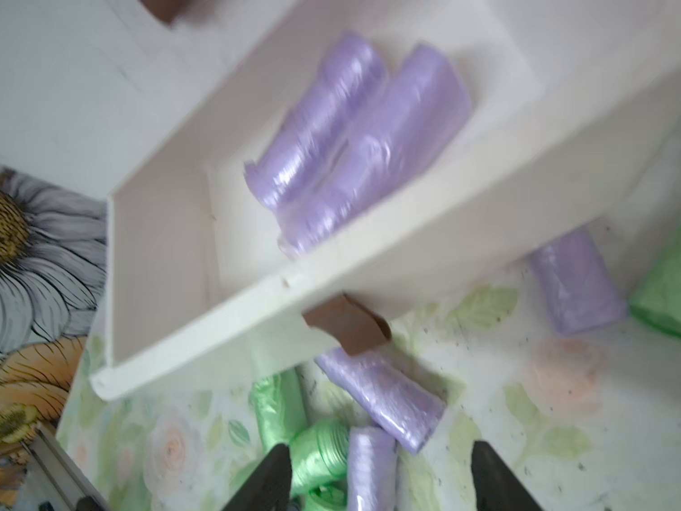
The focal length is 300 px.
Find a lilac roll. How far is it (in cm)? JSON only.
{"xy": [349, 83], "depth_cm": 16.0}
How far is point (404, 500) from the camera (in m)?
0.214
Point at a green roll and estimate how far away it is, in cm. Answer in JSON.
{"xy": [274, 397], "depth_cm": 24.7}
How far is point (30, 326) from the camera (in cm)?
47.3
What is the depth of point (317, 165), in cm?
17.3
